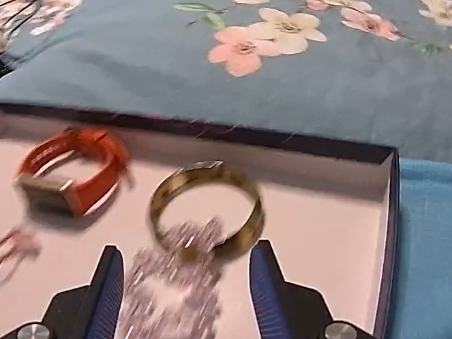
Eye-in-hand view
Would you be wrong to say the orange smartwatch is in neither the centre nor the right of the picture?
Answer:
no
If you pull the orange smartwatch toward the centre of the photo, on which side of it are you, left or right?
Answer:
right
